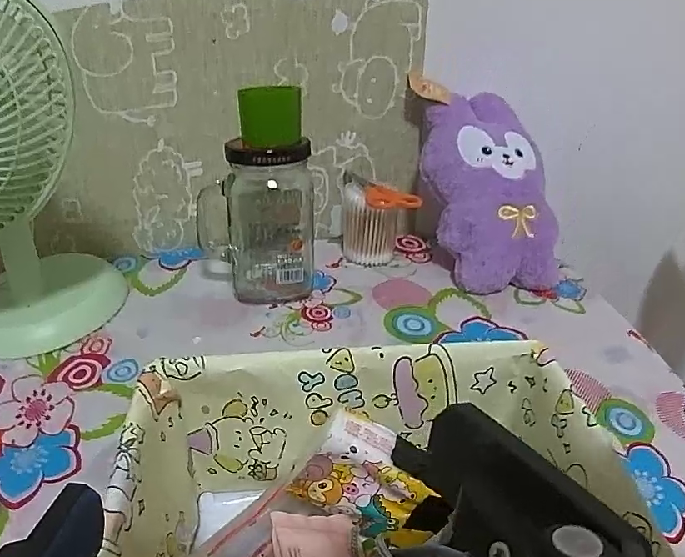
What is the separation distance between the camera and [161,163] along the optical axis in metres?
0.511

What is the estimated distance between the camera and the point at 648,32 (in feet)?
1.795

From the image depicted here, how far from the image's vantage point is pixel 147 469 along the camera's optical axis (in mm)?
177

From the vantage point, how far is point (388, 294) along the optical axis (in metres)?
0.470

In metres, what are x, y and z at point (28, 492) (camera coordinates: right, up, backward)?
(-0.187, -0.124, -0.246)

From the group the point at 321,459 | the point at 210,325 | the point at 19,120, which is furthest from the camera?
the point at 210,325

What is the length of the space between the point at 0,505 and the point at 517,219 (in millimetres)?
480

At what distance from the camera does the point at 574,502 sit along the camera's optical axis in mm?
64

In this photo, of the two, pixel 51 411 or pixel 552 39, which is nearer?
pixel 51 411

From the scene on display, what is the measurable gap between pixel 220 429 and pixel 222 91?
0.379 meters

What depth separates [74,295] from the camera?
0.418 m

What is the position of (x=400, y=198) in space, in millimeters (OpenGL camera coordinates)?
(55, 76, -481)

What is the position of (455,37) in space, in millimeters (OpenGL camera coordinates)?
(129, 268, -517)

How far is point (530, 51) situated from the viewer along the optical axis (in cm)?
53.8

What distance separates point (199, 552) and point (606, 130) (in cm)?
67.0

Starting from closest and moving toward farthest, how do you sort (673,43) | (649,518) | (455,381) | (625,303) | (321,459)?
(649,518) → (321,459) → (455,381) → (673,43) → (625,303)

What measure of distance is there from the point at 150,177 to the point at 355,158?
22.2 centimetres

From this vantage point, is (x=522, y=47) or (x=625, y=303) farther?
(x=625, y=303)

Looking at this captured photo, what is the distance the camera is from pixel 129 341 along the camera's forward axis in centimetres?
39.5

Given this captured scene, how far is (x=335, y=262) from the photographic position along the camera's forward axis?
1.736ft

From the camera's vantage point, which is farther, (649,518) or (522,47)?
(522,47)

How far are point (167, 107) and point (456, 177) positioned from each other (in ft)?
0.973

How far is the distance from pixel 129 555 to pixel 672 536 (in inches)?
11.77
